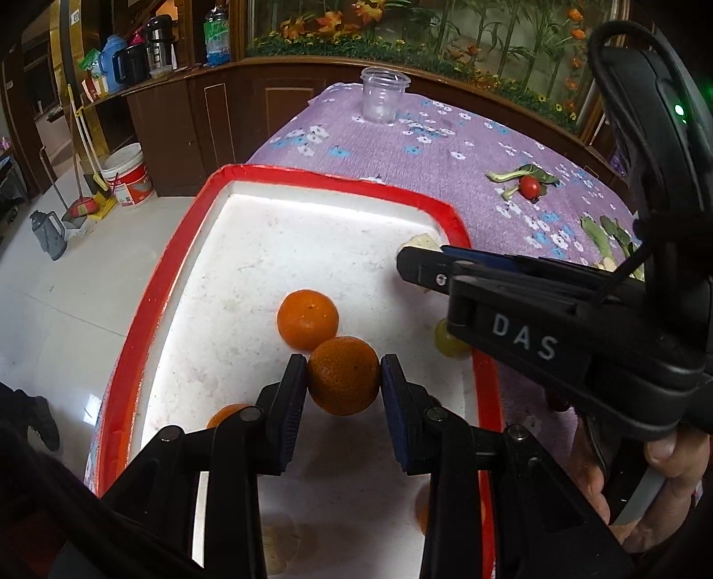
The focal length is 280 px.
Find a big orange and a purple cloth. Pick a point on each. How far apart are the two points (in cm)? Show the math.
Big orange: at (342, 369), depth ≈ 11.0 cm
Purple cloth: at (439, 149), depth ≈ 34.2 cm
Gap in the image plane ≈ 27.5 cm
Depth gap = 34.2 − 11.0 = 23.2 cm
Distance = √(gap in the image plane² + depth gap²) = √(27.5² + 23.2²) = 36.0 cm
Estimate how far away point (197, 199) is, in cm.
17.2
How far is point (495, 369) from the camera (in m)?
0.140
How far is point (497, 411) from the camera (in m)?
0.126
